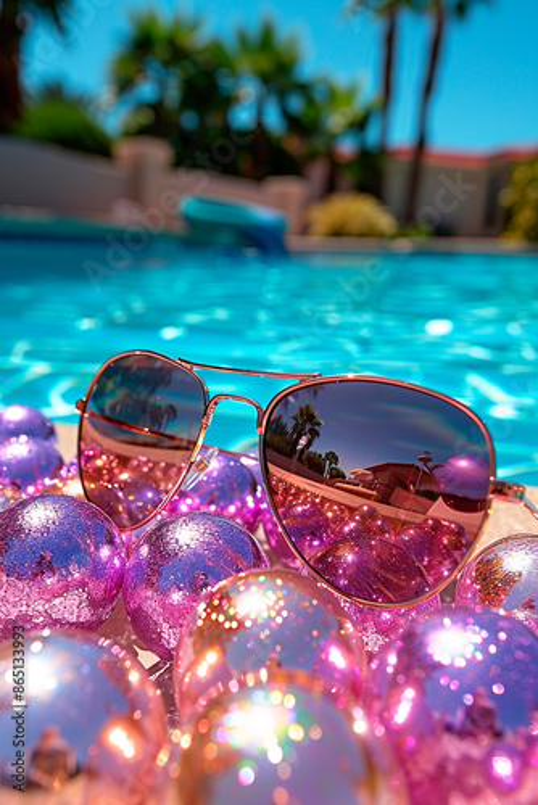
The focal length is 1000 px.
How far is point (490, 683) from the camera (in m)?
0.20
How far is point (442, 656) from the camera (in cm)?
20.1
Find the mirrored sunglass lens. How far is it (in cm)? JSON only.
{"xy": [377, 485], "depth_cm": 26.0}
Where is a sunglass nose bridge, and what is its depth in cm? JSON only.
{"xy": [235, 400], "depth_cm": 28.7}
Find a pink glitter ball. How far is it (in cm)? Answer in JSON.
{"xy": [182, 572], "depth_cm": 23.9}
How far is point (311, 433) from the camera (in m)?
0.27
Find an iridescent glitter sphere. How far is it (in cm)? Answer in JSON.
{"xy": [268, 639], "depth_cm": 20.5}
